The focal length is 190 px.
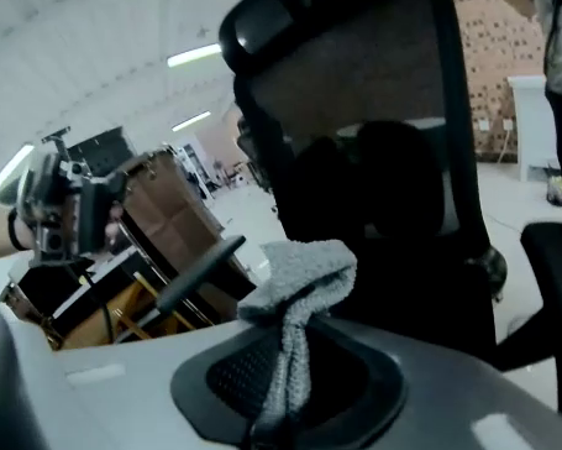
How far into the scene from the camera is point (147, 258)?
0.732 meters

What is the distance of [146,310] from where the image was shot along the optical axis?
0.817m

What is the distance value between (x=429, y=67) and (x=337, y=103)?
165mm

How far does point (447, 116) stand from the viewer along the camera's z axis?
7.45 inches

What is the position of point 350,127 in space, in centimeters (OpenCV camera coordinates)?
(12.5, -17.8, 30.3)

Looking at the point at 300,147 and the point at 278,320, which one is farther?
the point at 300,147

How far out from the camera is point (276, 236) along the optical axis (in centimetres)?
241.4

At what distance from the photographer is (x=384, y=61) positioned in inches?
8.16

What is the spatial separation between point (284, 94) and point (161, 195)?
655 millimetres

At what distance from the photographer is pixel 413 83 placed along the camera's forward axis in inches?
7.92

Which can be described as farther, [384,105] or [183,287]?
[183,287]

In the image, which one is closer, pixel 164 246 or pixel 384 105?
pixel 384 105

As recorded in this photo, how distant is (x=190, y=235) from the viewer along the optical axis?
2.730ft

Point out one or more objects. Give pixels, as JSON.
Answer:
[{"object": "grey cloth", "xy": [299, 271]}]

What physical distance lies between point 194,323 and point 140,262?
393 mm

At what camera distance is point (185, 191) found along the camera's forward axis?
0.802 m

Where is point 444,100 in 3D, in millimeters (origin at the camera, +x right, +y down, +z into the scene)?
(236, -183, 184)

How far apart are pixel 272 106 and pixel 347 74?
0.655 feet
